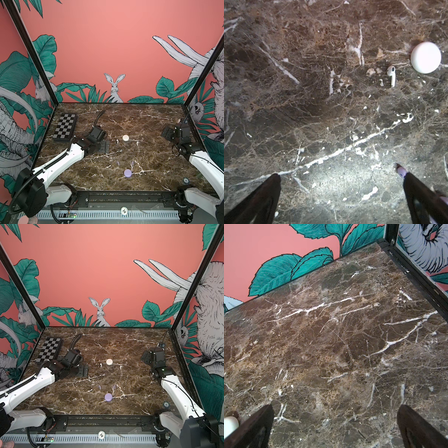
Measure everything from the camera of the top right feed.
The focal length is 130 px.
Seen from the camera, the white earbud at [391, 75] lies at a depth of 210 millimeters.
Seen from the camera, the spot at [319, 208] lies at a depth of 209 millimeters.
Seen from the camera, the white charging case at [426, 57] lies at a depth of 203 millimeters.
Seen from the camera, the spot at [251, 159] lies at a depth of 205 millimeters.
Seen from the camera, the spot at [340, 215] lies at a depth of 211 millimeters.
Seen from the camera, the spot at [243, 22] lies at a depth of 207 millimeters.
